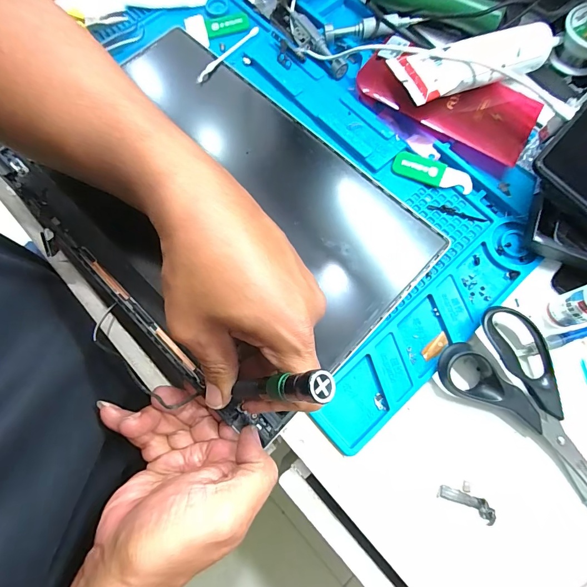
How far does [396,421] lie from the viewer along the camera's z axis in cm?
26.3

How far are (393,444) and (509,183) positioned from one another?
0.817ft

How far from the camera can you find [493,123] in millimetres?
311

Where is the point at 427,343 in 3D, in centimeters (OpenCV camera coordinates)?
(10.6, 3.9, 27.5)

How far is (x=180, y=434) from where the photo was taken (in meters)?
0.257

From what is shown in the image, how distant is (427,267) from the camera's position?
0.943 ft

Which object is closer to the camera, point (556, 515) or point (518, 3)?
point (556, 515)

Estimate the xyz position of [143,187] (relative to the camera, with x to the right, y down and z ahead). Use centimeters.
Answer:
(-7.8, -5.5, 18.1)

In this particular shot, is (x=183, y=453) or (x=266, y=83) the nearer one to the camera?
(x=183, y=453)

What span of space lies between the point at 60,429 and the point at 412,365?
24.4cm

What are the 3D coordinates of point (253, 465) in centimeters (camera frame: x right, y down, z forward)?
(-2.4, 10.4, 21.1)

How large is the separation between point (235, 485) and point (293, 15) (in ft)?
1.398

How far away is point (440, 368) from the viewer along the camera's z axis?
10.34 inches

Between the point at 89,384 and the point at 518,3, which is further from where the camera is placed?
the point at 518,3

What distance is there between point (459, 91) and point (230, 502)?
363mm

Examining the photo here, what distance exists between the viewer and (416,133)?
0.318m

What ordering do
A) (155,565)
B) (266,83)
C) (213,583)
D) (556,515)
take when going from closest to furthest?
1. (155,565)
2. (556,515)
3. (266,83)
4. (213,583)

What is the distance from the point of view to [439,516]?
245 millimetres

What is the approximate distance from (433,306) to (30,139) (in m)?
0.297

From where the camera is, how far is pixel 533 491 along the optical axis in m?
0.247

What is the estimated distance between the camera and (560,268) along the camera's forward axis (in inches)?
11.57

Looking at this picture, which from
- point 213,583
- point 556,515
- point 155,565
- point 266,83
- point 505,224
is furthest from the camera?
point 213,583

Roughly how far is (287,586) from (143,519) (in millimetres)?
886
